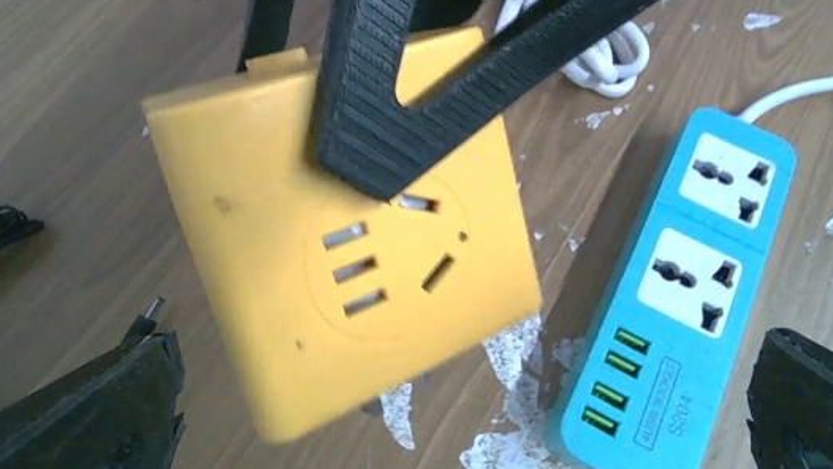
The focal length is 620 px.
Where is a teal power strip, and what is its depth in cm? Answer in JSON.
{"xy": [634, 419], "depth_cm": 21.7}
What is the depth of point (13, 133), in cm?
29.4
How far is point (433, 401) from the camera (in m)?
0.246
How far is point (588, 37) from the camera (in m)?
0.105
